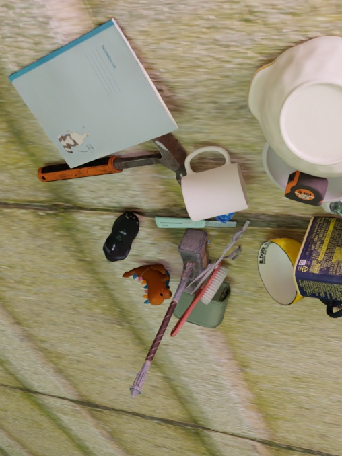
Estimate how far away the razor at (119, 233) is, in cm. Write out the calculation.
Edges: (133, 212), (109, 261)
Actual size across the line of sight ≈ 10.6 cm
Size in the image = √((133 - 109)² + (261 - 212)²) = 55 px
Focal length ≈ 620 px
Depth = focal length · actual size / size in the image = 620 · 10.6 / 55 = 119.5 cm
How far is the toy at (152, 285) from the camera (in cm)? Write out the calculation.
Edges: (122, 276), (170, 276)
Actual size across the line of sight ≈ 9.7 cm
Size in the image = 170 - 122 = 48 px
Depth = focal length · actual size / size in the image = 620 · 9.7 / 48 = 125.3 cm
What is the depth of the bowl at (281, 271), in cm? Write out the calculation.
Edges: (281, 238), (282, 305)
Actual size across the line of sight ≈ 11.7 cm
Size in the image = √((282 - 281)² + (305 - 238)²) = 67 px
Depth = focal length · actual size / size in the image = 620 · 11.7 / 67 = 108.3 cm
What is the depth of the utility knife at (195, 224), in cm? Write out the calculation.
Edges: (155, 222), (236, 225)
Actual size across the line of sight ≈ 14.8 cm
Size in the image = √((236 - 155)² + (225 - 222)²) = 81 px
Depth = focal length · actual size / size in the image = 620 · 14.8 / 81 = 113.3 cm
